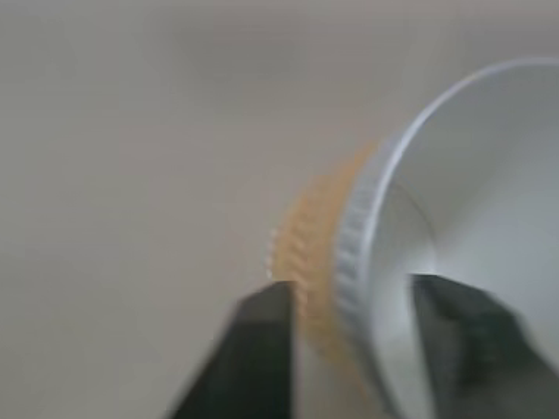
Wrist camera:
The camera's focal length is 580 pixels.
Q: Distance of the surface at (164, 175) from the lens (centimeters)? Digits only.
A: 17.3
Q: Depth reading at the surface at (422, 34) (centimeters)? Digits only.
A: 21.5
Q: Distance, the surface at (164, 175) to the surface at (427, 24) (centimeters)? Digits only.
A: 11.4
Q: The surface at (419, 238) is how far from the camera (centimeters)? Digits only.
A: 17.3
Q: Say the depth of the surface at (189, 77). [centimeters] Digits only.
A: 17.9
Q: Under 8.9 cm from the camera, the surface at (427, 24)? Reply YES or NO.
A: NO
